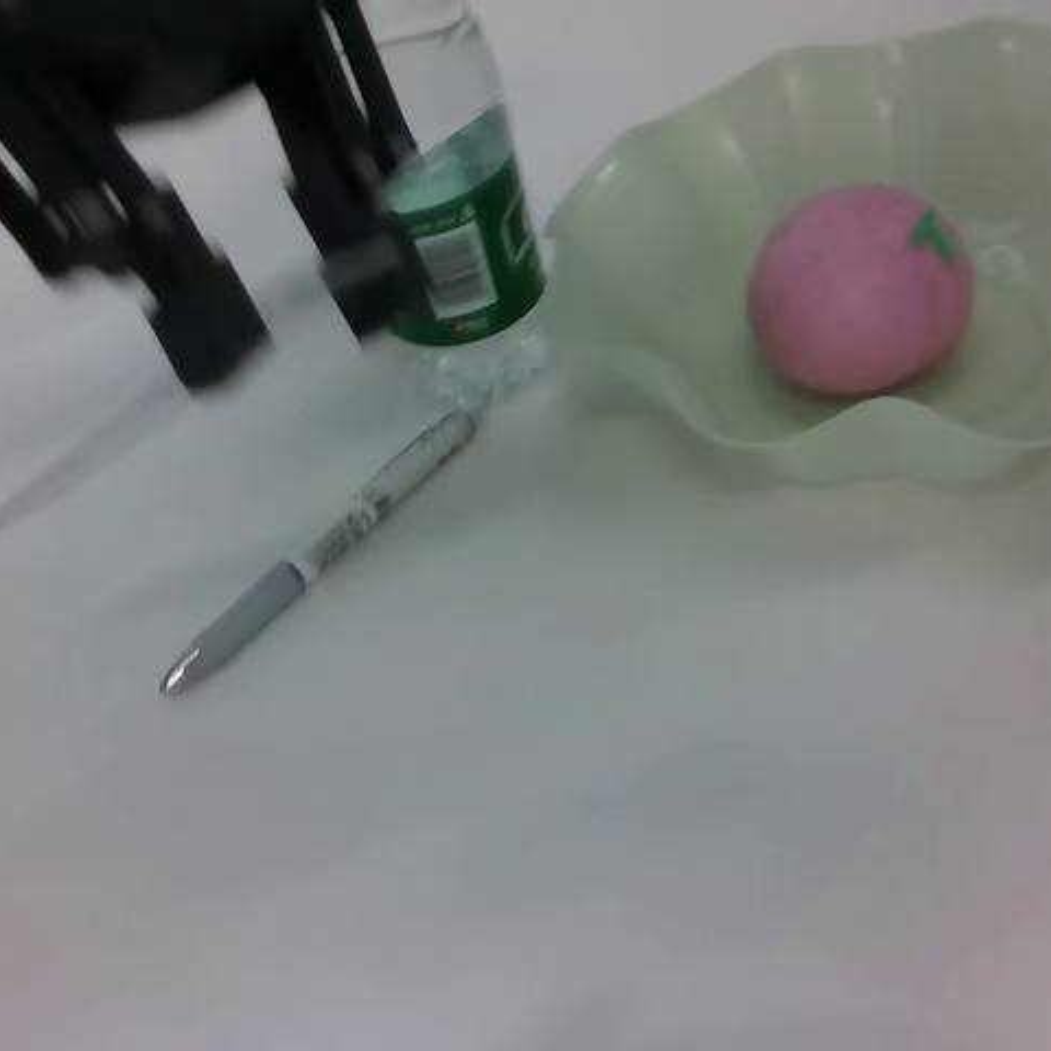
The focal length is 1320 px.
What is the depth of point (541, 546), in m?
0.410
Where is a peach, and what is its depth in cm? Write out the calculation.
Location: (857, 285)
Edge pixels: (747, 291), (971, 291)
Apparent size = 971 − 747 = 224 px
Physical size ≈ 6.4 cm
Depth = focal length × physical size / apparent size = 1320 × 6.4 / 224 = 37.7 cm
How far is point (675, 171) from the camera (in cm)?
46.9
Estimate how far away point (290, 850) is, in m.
0.353
